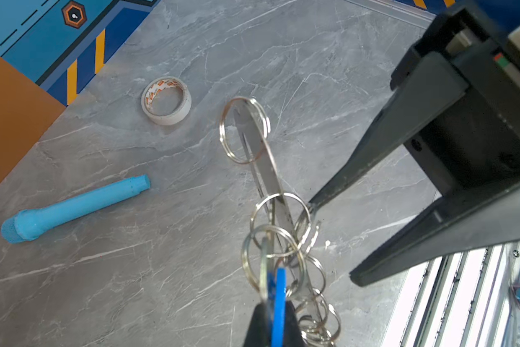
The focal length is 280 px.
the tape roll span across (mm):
92
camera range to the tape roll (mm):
575
